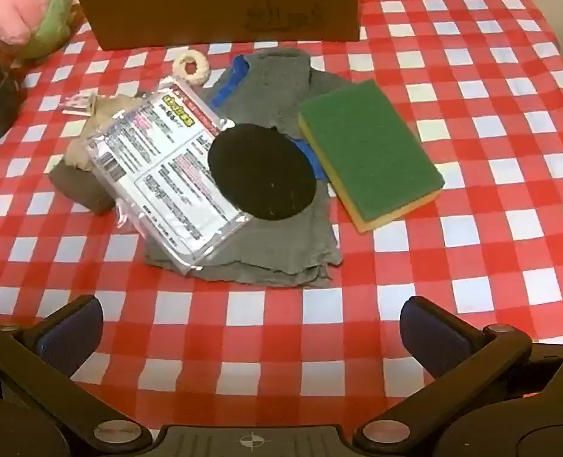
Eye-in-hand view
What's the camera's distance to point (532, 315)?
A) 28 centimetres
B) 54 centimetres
A)
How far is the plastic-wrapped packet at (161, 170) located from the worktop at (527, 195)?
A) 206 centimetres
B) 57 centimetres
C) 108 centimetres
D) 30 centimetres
D)
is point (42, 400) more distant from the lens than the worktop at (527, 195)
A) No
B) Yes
A)
